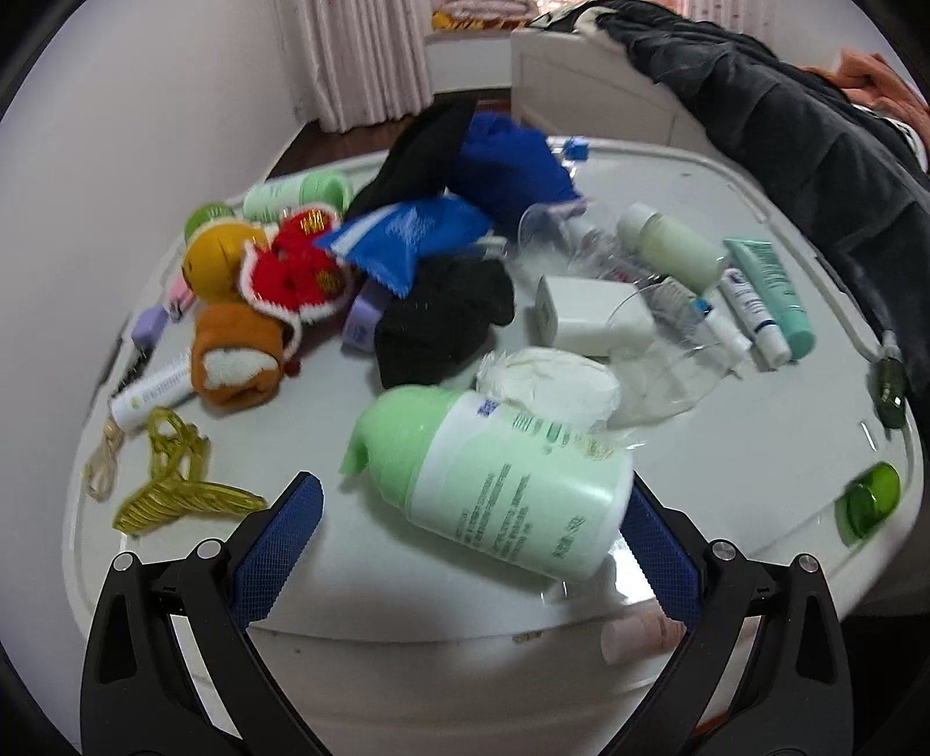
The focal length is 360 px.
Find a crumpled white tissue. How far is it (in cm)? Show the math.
Position in the image: (553, 378)
Opposite edges: (482, 360), (619, 407)
Size in the image = √((619 - 482)² + (407 - 360)²) = 145 px
Physical size ≈ 5.8 cm
Distance = focal length × physical size / size in the image = 360 × 5.8 / 145 = 14.4 cm
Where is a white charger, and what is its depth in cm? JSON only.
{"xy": [587, 314], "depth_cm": 15.3}
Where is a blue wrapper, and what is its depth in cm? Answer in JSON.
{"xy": [407, 232], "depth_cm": 15.5}
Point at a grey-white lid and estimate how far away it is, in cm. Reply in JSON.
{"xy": [756, 442], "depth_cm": 13.1}
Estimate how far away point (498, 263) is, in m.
0.168
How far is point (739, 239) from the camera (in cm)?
21.1
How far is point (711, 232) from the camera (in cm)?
22.0
